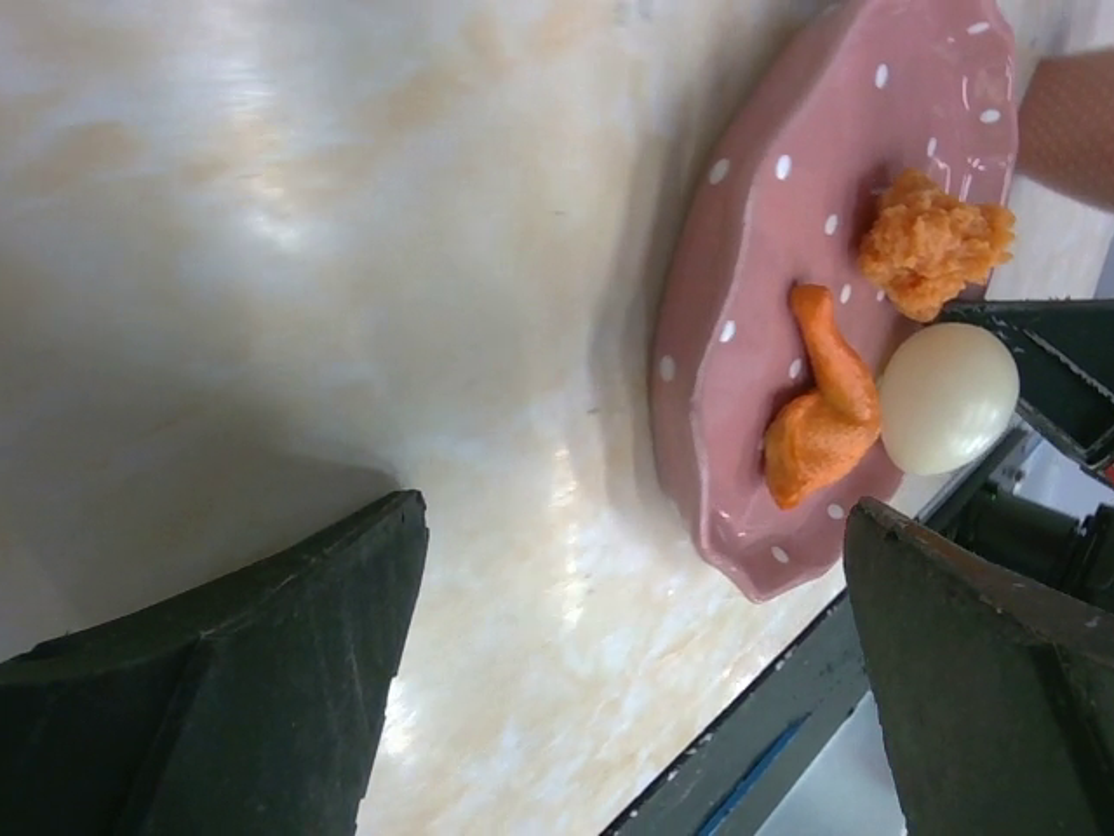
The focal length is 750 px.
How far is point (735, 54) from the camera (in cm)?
17.9
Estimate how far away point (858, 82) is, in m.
0.209
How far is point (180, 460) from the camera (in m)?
0.115
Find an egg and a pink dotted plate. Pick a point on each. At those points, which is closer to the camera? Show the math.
Egg: at (951, 382), depth ≈ 26.2 cm
Pink dotted plate: at (879, 100), depth ≈ 22.1 cm
Compare the depths: 22.1 < 26.2
Answer: pink dotted plate
